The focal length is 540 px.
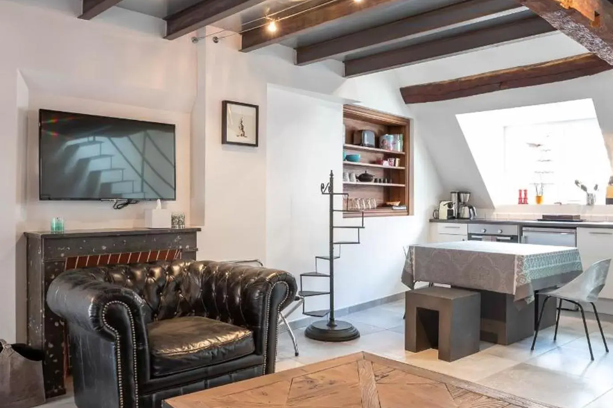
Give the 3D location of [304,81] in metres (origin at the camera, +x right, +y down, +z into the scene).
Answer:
(-0.03, -1.14, 5.01)

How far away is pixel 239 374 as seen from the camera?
2.97 meters

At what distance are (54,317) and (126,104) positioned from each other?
162 centimetres

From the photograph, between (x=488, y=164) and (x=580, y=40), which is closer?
(x=580, y=40)

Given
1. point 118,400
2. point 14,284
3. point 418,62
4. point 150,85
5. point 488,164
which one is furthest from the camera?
point 488,164

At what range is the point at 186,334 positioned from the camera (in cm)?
284

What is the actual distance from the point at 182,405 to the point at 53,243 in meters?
1.81

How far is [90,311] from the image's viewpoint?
8.12 feet

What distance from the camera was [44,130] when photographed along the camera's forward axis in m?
3.41

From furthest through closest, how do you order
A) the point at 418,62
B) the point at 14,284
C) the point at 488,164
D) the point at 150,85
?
the point at 488,164 → the point at 418,62 → the point at 150,85 → the point at 14,284

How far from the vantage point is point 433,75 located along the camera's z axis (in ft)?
19.7

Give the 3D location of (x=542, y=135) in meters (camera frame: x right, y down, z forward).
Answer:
(2.92, -0.86, 6.89)

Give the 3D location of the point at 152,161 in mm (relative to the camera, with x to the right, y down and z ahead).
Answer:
(-1144, -316, 3949)

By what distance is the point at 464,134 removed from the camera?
6326 mm

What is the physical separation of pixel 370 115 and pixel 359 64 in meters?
0.91

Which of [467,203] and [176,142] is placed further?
[467,203]

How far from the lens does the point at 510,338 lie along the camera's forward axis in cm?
457

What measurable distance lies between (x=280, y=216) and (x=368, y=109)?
176 cm

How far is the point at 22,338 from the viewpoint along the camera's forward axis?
339 cm

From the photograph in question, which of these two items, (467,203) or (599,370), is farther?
(467,203)

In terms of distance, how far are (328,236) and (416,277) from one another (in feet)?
3.58

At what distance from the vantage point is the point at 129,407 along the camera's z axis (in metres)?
2.55

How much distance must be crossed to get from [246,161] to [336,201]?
1355 mm
